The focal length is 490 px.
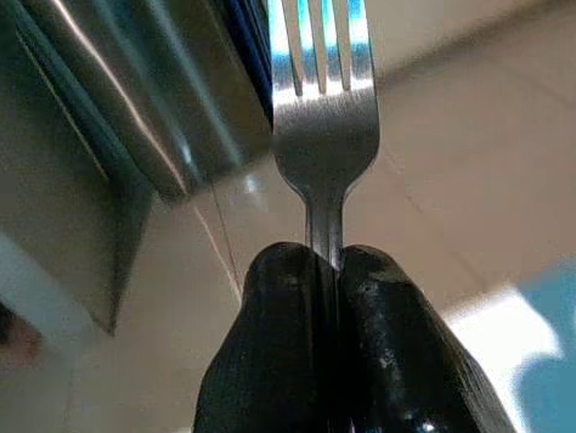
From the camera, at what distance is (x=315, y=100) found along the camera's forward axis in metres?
0.120

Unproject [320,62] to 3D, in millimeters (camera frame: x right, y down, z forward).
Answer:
(8, -38, 122)

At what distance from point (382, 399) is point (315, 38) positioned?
94 mm

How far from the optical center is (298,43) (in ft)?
0.407

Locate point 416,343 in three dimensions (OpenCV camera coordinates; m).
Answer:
(0.017, 0.017, 0.064)

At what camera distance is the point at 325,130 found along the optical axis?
0.117 metres

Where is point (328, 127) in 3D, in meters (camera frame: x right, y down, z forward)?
(0.010, -0.021, 0.118)

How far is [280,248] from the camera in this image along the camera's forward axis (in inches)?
3.60

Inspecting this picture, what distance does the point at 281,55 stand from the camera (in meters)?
0.124

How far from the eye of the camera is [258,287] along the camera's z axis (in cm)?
7.8

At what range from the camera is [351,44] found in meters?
0.121

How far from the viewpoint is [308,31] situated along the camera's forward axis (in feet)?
0.403

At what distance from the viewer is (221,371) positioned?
6.4 cm
